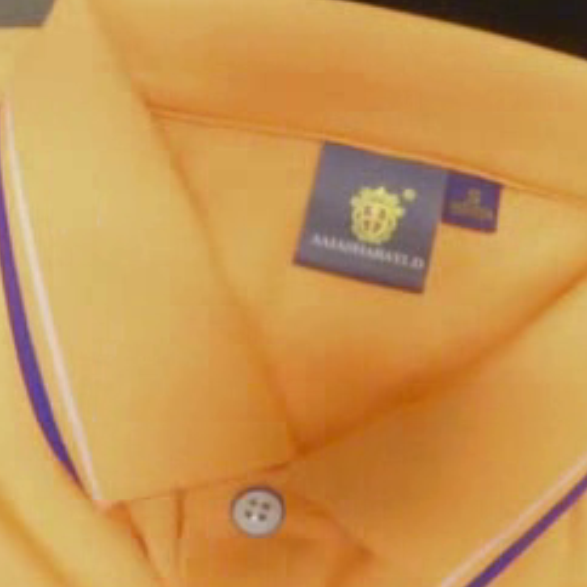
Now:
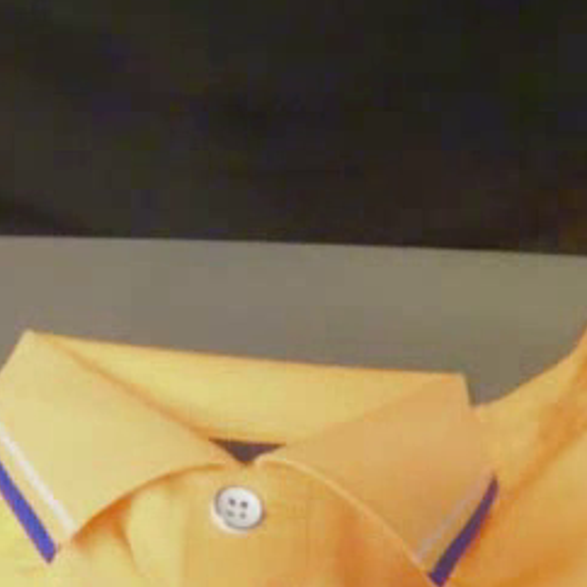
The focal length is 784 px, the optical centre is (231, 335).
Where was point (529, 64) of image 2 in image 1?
out of view
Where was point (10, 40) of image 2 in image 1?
out of view
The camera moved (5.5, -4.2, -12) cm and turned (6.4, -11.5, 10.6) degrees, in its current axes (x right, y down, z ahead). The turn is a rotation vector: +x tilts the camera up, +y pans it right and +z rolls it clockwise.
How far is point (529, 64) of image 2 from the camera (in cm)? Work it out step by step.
In image 1: out of view, so can't triangulate
Estimated depth: about 52.6 cm
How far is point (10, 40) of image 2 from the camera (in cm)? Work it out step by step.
In image 1: out of view, so can't triangulate
Estimated depth: about 55.3 cm
